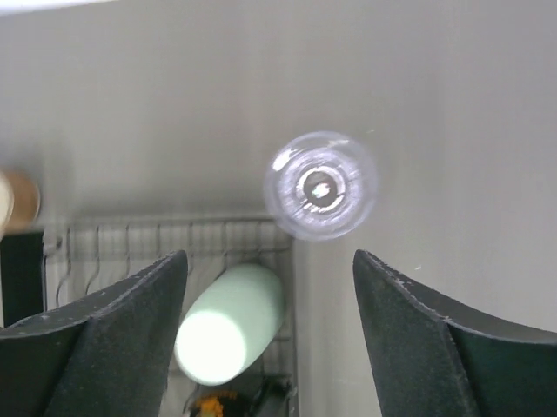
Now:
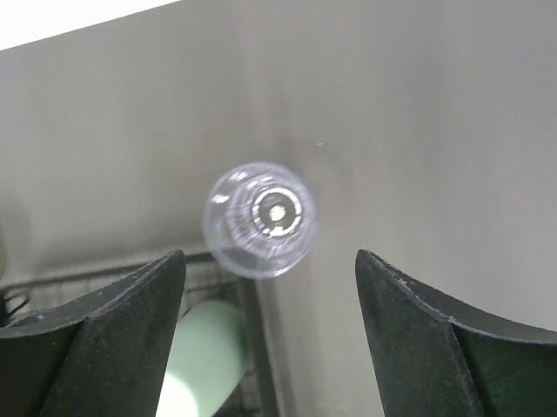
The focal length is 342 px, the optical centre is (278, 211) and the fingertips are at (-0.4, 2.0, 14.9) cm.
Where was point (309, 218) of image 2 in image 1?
[353, 197]
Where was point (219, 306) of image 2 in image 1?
[256, 270]
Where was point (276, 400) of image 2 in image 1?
[297, 368]
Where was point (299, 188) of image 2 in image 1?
[350, 167]
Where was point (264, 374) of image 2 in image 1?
[294, 340]
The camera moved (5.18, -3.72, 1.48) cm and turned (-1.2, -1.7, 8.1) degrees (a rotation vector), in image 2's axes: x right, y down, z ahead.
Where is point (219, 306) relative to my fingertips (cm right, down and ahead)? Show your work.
In image 1: (256, 270)
Lens distortion: small
Without the rotation = (256, 270) rotated by (1.2, 1.7, -8.1) degrees = (274, 264)
Disparity in x = 274 - 219 = 55 px
Pixels from centre = 274 - 278 = -4 px
Depth = (focal length * move right - pixels from centre * move ahead) / disparity = (342 * 5.18 - (-4) * 1.48) / 55 = (1771.56 - (-5.92)) / 55 = 1777.48 / 55 = 32.3 cm
Right of the camera = (x - centre x) * depth / focal length = (219 - 278) * 32.3 / 342 = -5.6 cm
Down from the camera = (y - centre y) * depth / focal length = (306 - 211) * 32.3 / 342 = 9.0 cm
Offset = (right, down, depth) - fingertips = (-5.6, 9.0, 32.3) - (-0.4, 2.0, 14.9) = (-5.2, 7.0, 17.4) cm
Between the fingers? no
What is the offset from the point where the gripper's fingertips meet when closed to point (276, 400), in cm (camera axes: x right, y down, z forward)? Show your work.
In image 1: (297, 368)
Lens distortion: small
Without the rotation = (297, 368) rotated by (1.2, 1.7, -8.1) degrees = (328, 355)
Disparity in x = 328 - 276 = 52 px
Pixels from centre = 328 - 278 = 50 px
Depth = (focal length * move right - pixels from centre * move ahead) / disparity = (342 * 5.18 - 50 * 1.48) / 52 = (1771.56 - 74) / 52 = 1697.56 / 52 = 32.6 cm
Right of the camera = (x - centre x) * depth / focal length = (276 - 278) * 32.6 / 342 = -0.2 cm
Down from the camera = (y - centre y) * depth / focal length = (400 - 211) * 32.6 / 342 = 18.0 cm
Offset = (right, down, depth) - fingertips = (-0.2, 18.0, 32.6) - (-0.4, 2.0, 14.9) = (0.2, 16.0, 17.7) cm
Between the fingers? no
